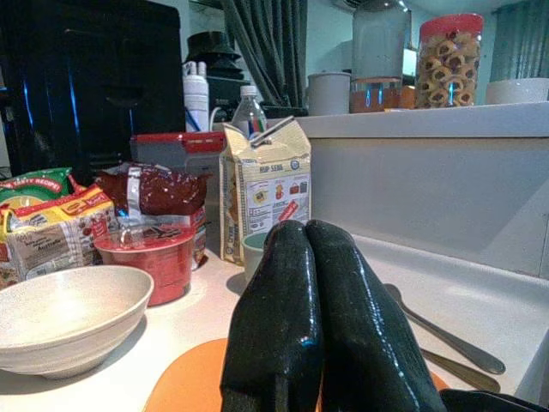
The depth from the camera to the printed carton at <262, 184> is 21.9 in.
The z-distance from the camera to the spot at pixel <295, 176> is 23.5 in.
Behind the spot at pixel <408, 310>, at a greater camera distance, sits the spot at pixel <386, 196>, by 5.6 in.
